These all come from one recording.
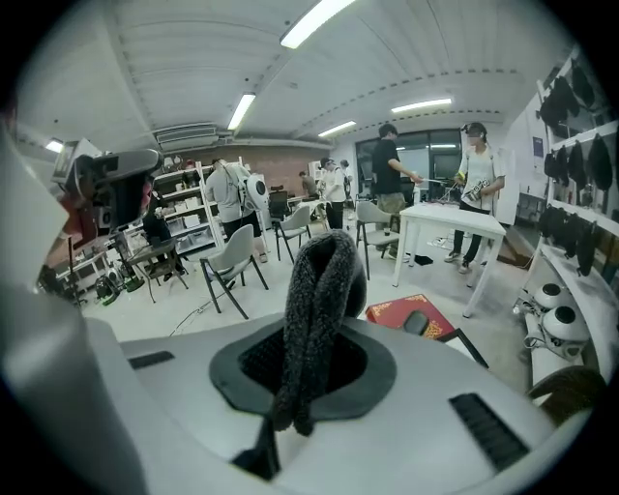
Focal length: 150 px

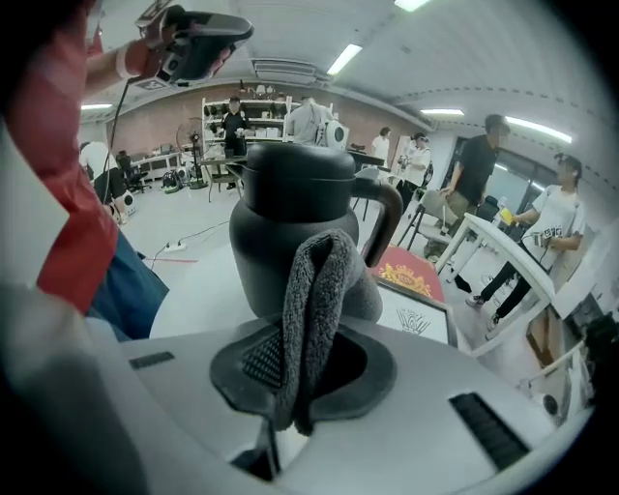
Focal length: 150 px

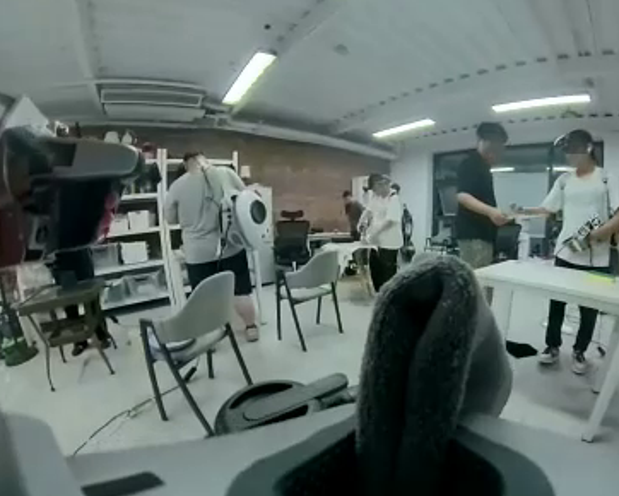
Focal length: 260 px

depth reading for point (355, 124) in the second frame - 11 ft
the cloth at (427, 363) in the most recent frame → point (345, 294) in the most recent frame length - 11 ft
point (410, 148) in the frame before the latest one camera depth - 12 ft
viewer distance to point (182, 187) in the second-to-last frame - 9 ft
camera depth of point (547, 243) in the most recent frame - 11 ft
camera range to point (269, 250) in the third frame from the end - 9 ft
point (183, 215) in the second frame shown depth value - 6 ft
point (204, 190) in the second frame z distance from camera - 8 ft
